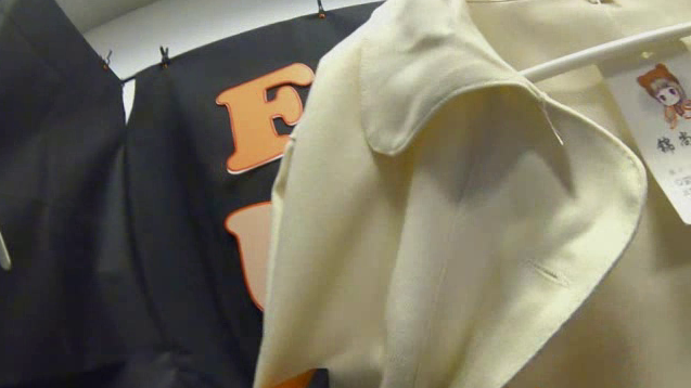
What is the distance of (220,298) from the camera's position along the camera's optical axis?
0.747 metres

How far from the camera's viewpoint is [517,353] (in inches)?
3.36

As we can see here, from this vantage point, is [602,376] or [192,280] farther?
[192,280]

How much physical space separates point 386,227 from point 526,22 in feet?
0.434

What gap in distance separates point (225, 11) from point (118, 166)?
89.8cm

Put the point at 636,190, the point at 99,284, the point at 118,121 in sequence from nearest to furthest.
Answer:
1. the point at 636,190
2. the point at 99,284
3. the point at 118,121

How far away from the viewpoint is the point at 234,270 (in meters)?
0.764

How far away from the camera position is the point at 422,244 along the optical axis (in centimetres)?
11.4

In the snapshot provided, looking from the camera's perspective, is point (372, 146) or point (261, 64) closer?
point (372, 146)

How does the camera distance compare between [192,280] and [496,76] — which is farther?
[192,280]

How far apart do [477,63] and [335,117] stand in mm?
60

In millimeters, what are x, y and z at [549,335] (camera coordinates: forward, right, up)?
(80, 58, -46)

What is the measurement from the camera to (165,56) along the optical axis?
107.6cm

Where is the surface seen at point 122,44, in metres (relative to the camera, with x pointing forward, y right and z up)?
(1.232, -1.061, 0.796)

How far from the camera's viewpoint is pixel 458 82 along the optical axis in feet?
0.353

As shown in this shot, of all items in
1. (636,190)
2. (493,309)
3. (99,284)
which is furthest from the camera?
(99,284)

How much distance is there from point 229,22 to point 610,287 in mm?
1514

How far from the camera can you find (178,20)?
1261mm

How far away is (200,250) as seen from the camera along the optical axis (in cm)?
79.8

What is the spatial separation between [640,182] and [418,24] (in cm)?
10.9

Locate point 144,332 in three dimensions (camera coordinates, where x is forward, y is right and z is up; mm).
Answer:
(691, -507, -374)

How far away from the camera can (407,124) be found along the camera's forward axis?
0.388 feet

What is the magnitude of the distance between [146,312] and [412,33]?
2.948ft
